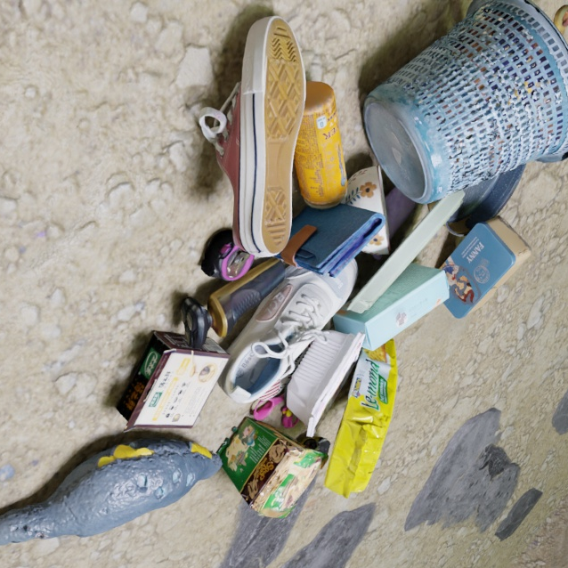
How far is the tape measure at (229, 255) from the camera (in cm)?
95.2
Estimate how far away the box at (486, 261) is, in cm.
128.9
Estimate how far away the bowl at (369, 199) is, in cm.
104.8
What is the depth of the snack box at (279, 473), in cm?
119.3
